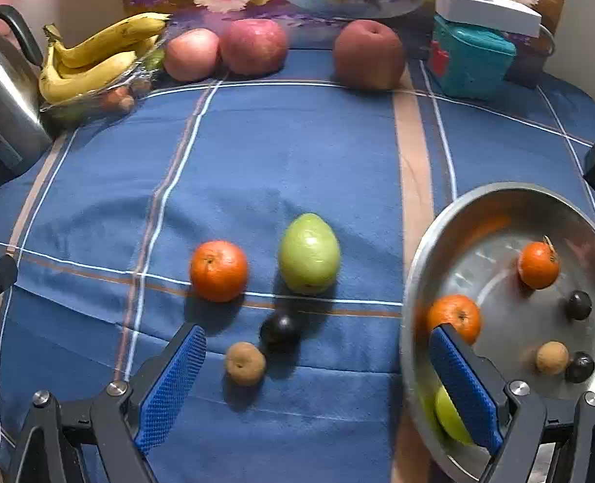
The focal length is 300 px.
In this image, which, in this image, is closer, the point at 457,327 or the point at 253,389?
the point at 457,327

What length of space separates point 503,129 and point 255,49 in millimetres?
278

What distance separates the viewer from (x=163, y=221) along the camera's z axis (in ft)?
0.74

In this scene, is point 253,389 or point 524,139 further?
point 524,139

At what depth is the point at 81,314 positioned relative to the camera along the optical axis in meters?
0.20

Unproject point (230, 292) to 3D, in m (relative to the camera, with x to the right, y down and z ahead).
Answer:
(-0.042, 0.031, 0.181)

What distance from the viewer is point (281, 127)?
0.26 meters

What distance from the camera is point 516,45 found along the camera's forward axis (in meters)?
0.24

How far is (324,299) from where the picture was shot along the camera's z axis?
0.629 feet

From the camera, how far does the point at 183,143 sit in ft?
0.86

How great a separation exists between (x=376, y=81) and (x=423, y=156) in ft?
0.31

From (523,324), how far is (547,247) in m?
0.06

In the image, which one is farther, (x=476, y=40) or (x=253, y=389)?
(x=476, y=40)

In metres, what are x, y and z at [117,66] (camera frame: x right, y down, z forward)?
(-0.211, -0.201, 0.254)

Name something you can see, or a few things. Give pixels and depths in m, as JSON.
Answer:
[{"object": "small brown fruit", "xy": [245, 364], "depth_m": 0.160}, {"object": "green mango", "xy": [310, 253], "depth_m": 0.171}, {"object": "blue checked tablecloth", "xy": [268, 163], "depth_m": 0.239}, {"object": "dark plum", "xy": [280, 331], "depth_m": 0.166}]

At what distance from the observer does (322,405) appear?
0.16 meters

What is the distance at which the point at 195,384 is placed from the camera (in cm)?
17.4

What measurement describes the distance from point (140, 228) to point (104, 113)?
0.660ft
